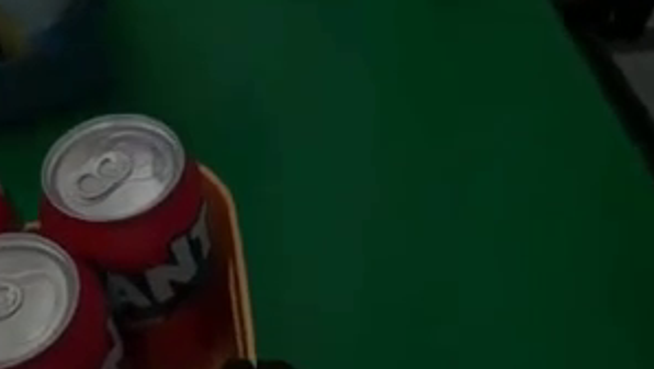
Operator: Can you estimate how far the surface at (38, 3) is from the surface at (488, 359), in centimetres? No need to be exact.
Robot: 33 centimetres
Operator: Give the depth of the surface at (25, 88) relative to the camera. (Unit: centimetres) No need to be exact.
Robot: 45 centimetres
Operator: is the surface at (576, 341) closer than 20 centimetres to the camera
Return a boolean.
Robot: False
